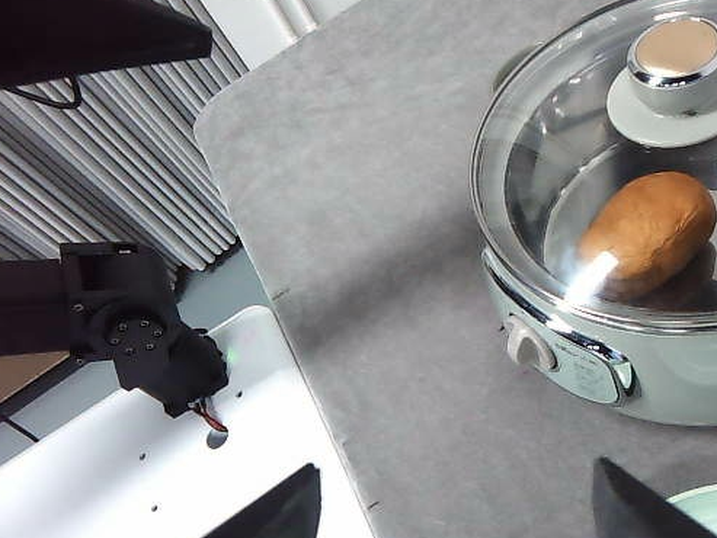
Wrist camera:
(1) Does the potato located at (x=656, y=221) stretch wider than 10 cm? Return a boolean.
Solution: false
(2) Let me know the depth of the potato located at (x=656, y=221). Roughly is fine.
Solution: Depth: 38 cm.
